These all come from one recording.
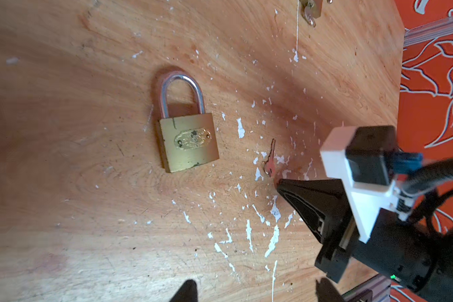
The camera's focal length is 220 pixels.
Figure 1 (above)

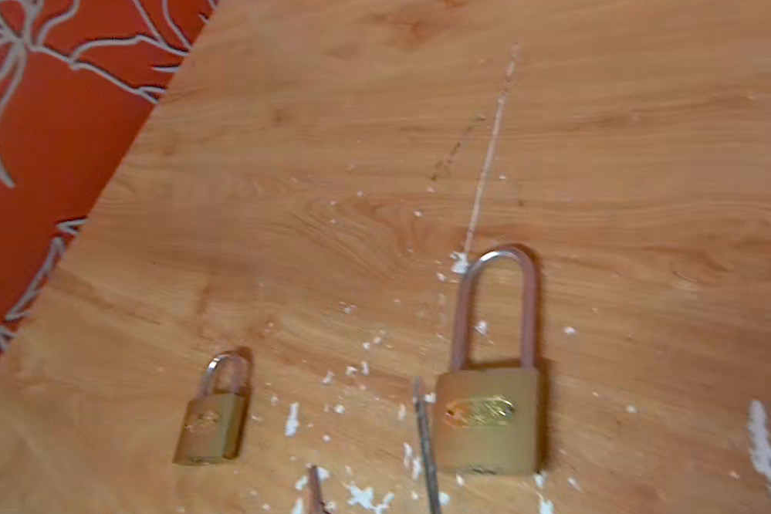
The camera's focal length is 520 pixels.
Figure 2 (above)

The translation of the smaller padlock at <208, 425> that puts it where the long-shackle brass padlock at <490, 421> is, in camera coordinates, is 17.7 centimeters to the right, 2.7 centimeters up and 9.4 centimeters back.
